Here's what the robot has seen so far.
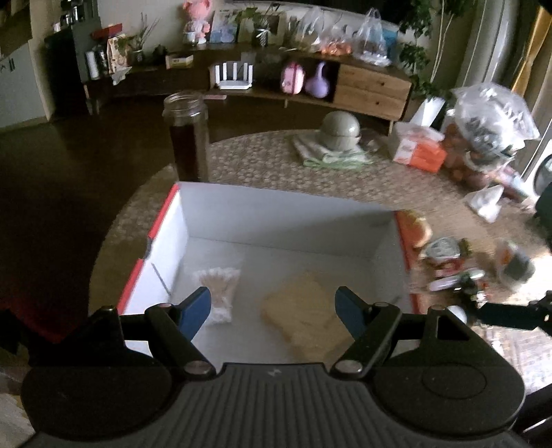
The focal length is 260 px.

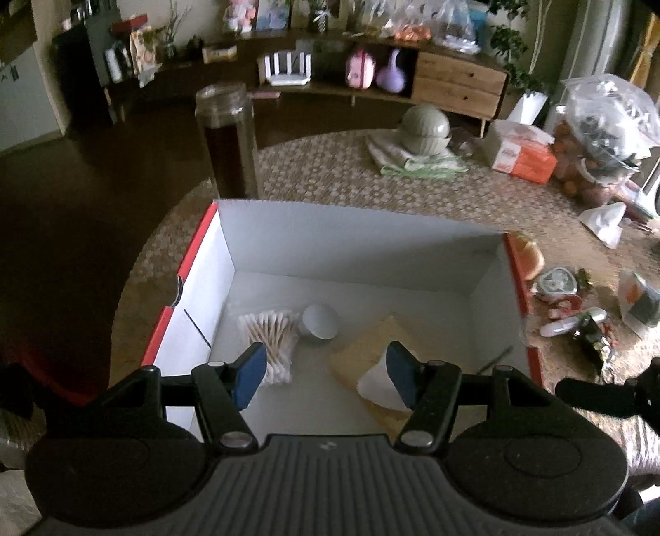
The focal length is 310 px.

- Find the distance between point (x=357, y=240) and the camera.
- 0.29 m
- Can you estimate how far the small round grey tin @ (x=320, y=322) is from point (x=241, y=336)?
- 0.08 m
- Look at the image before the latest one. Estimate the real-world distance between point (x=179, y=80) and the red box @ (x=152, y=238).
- 1.78 m
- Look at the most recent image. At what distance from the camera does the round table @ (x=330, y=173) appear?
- 0.47 m
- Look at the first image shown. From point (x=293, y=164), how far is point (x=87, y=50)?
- 2.20 m
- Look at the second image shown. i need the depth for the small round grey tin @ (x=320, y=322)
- 0.29 m
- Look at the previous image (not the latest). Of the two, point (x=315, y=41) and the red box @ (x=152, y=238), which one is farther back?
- Point (x=315, y=41)
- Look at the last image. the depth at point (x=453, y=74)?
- 1.27 m
